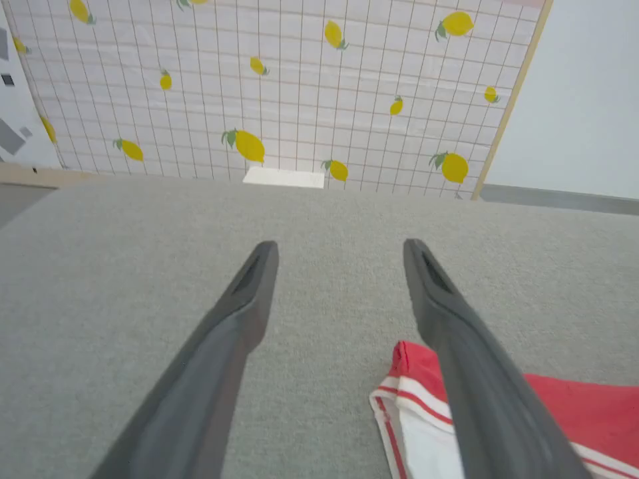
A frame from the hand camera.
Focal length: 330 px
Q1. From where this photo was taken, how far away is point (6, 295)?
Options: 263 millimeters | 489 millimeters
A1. 263 millimeters

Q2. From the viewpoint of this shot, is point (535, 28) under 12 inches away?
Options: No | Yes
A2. No

